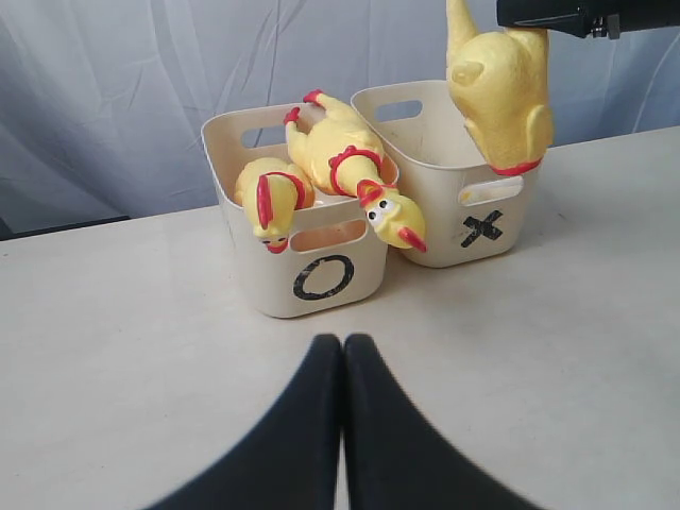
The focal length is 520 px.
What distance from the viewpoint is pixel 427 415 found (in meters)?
0.466

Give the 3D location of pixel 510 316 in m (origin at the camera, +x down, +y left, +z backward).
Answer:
(0.092, -0.185, -0.566)

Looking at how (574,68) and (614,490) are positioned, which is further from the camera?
(574,68)

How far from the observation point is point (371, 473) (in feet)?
0.219

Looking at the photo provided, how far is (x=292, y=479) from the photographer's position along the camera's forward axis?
0.211ft

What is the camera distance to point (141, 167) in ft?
2.833

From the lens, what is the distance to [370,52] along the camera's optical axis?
84.0 centimetres

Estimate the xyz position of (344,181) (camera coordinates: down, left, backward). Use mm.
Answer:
(-46, -5, -483)

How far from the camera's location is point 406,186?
1.873 feet

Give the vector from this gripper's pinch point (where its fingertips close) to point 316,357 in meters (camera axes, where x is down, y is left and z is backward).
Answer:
(-0.007, 0.006, 0.018)

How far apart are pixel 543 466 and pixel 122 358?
0.395 metres

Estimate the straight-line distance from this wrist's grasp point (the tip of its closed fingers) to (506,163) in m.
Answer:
0.362

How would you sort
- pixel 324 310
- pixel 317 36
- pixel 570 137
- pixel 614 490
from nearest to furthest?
pixel 614 490
pixel 324 310
pixel 317 36
pixel 570 137

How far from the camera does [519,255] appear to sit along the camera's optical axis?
2.142 ft

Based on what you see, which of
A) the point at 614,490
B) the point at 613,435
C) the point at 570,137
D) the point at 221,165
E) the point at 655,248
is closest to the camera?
the point at 614,490

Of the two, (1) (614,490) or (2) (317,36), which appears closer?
(1) (614,490)

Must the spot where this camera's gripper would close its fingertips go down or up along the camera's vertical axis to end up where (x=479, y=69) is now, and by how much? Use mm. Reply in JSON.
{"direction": "up", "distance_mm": 151}

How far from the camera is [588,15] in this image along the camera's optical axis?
1.200ft

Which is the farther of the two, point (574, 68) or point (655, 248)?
point (574, 68)

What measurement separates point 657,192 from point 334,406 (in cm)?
83.5

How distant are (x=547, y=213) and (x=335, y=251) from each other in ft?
1.209

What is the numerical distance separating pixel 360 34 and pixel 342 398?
799 mm

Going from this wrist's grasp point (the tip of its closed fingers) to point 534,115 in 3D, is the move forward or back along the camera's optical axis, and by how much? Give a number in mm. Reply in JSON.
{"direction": "forward", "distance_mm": 291}

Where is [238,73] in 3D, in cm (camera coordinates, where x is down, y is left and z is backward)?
(-24.0, 15.3, -80.2)

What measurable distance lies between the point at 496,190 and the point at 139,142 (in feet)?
1.848

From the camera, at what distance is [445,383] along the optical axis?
49.4cm

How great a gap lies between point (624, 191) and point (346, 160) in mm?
507
